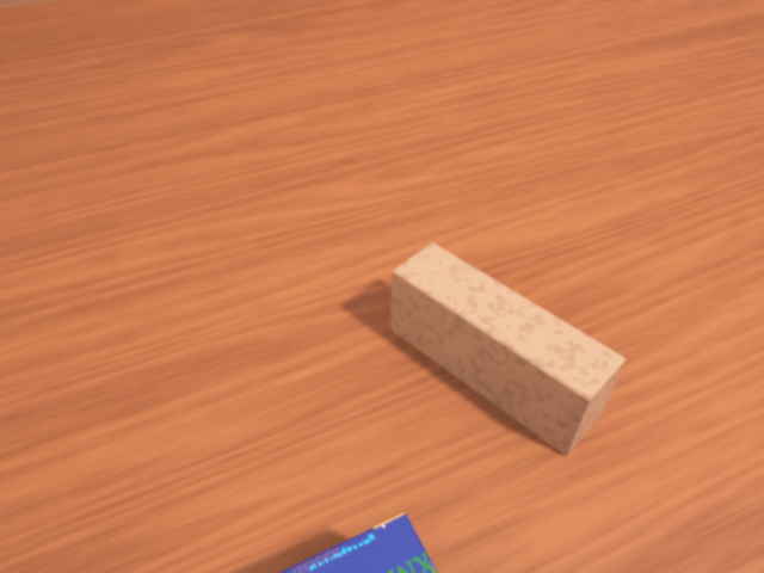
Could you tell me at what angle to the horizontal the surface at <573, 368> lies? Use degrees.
0
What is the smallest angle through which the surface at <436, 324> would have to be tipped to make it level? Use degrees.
90
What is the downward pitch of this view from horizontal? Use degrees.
45
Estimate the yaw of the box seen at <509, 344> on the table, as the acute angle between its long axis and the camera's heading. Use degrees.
46
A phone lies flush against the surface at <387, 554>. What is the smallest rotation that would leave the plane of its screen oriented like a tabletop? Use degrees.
0
